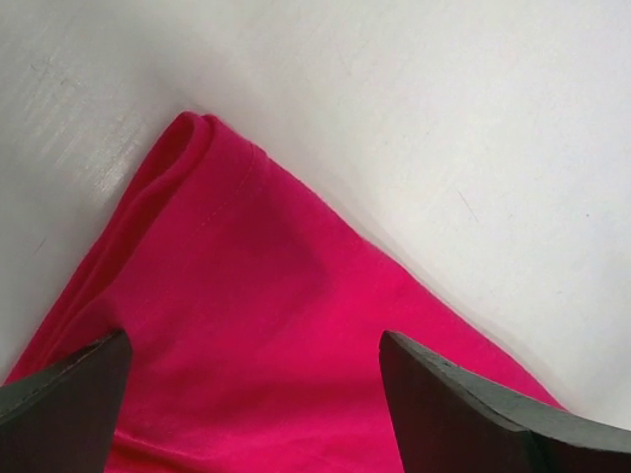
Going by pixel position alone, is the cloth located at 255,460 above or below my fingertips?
below
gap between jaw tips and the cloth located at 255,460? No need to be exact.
6 cm
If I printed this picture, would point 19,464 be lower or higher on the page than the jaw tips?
lower
